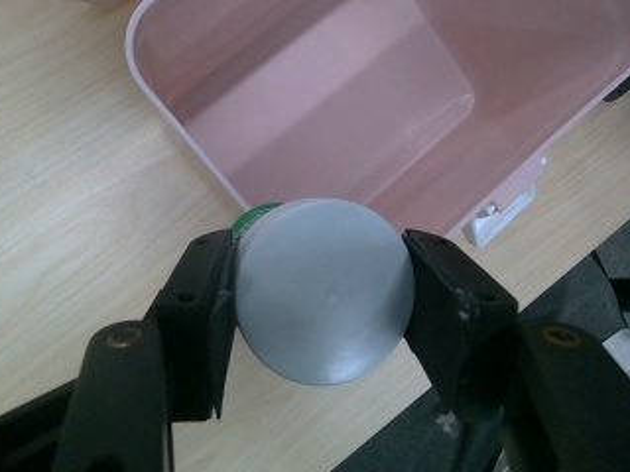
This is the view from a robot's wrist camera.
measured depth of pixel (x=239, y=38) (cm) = 28.9
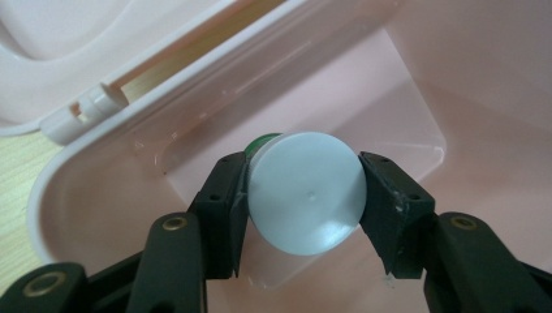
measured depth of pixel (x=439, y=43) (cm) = 18.9
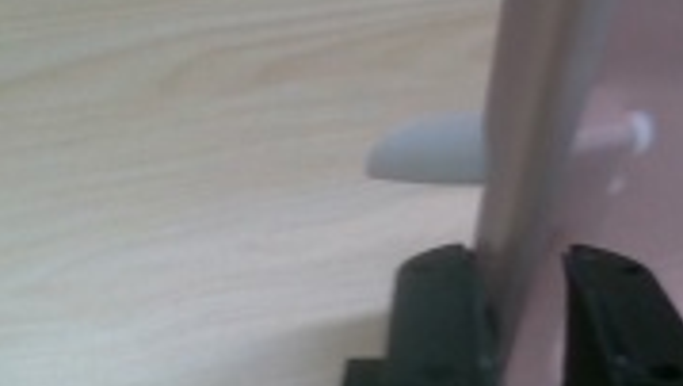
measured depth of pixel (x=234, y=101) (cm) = 30.4
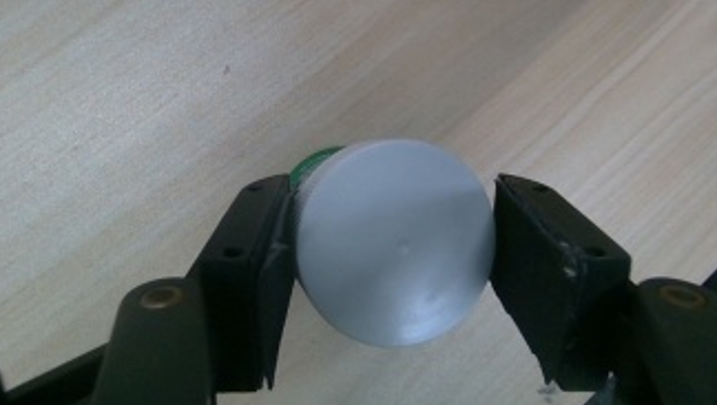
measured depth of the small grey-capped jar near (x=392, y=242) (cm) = 8.4
